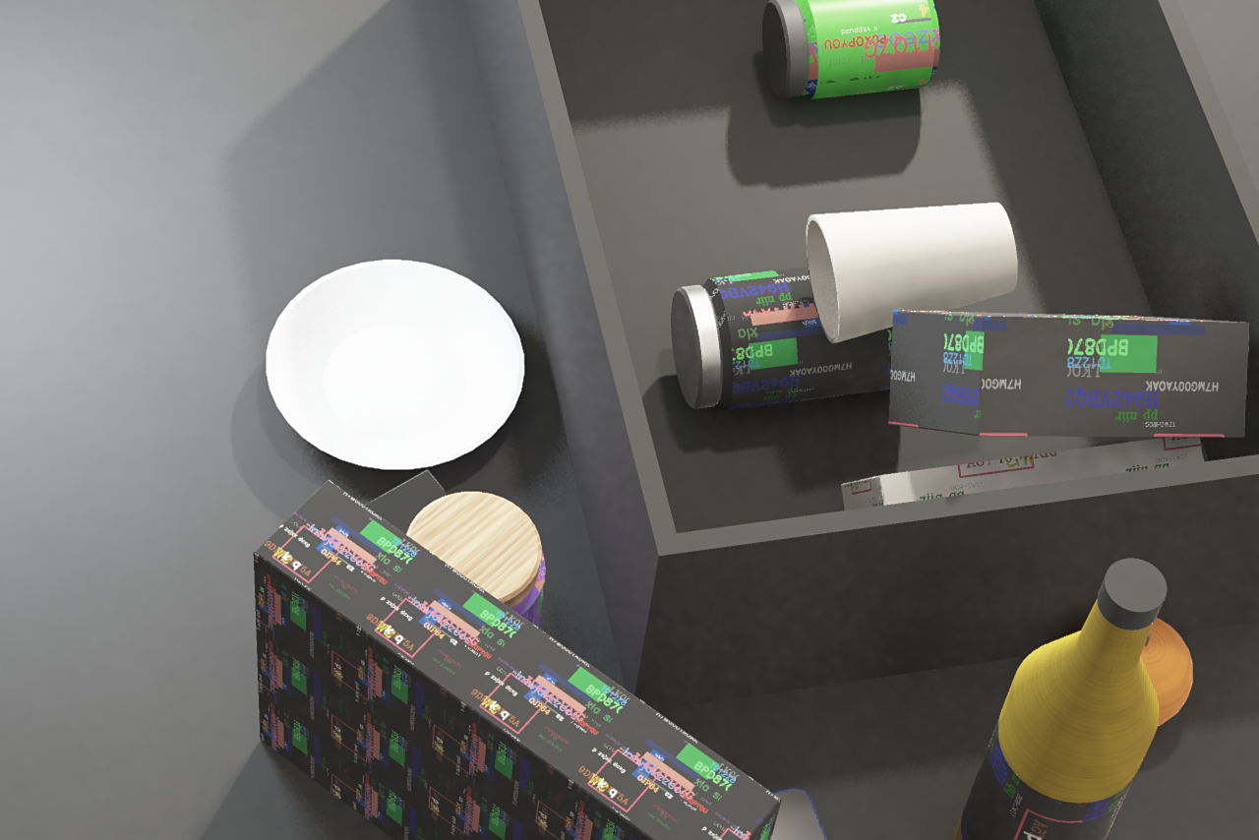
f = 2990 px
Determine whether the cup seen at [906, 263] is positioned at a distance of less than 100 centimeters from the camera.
No

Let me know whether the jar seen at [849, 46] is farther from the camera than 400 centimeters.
No

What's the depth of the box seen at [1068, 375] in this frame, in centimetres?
164 centimeters

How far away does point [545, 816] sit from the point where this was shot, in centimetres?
150 centimeters

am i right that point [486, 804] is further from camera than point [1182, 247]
No

